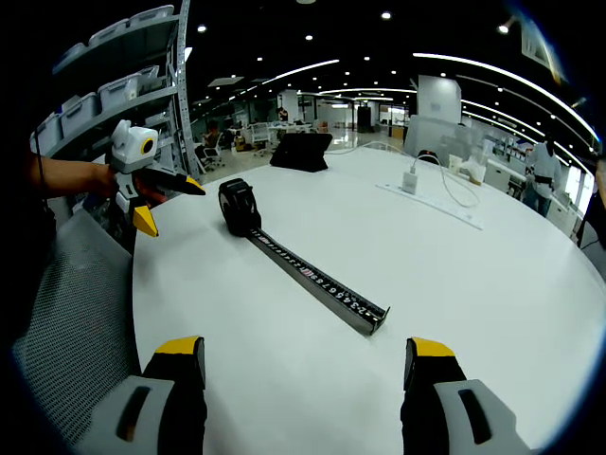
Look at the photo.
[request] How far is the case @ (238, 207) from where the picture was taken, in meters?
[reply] 0.297 m
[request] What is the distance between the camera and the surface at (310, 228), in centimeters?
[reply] 33.0 cm
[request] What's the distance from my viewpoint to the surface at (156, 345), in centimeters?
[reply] 15.4 cm
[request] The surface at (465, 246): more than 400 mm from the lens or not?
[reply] No
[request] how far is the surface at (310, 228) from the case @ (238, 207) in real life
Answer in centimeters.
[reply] 12.2 cm
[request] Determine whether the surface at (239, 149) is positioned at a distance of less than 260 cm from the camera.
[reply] No
